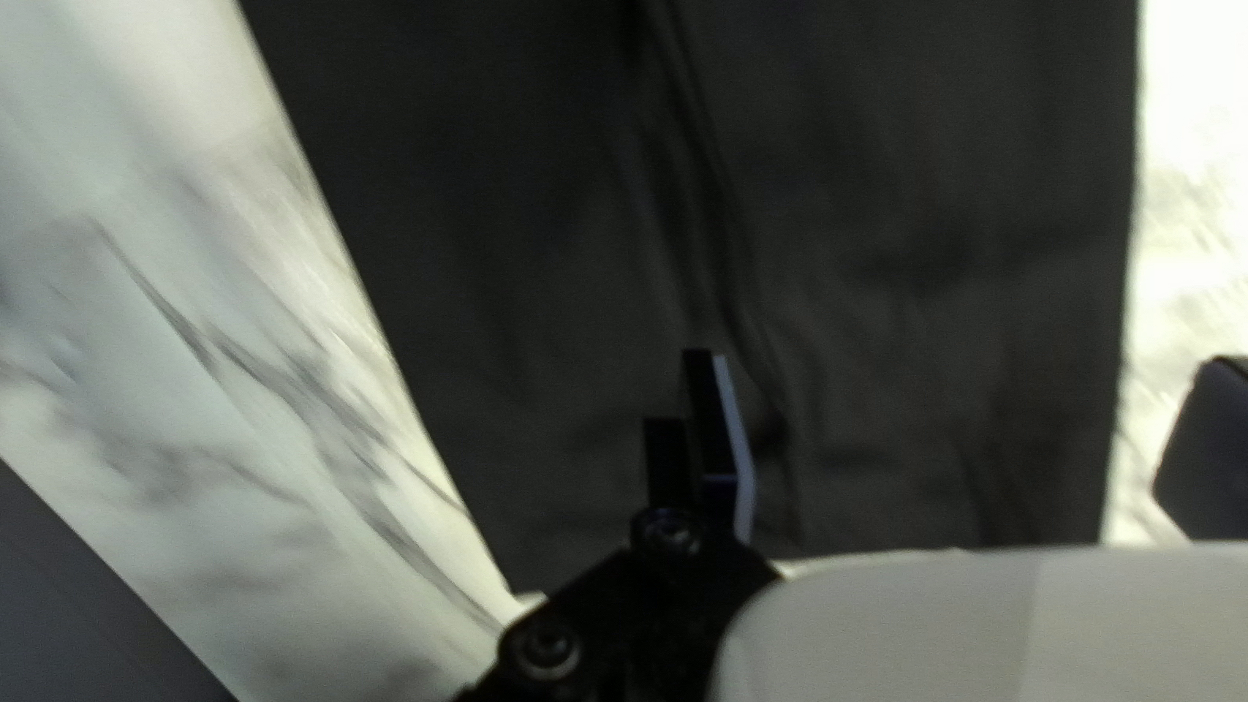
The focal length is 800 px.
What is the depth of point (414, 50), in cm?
23.6
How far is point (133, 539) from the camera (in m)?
0.42
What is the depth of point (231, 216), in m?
0.29
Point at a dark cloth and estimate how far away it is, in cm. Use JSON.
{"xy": [778, 170], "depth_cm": 22.6}
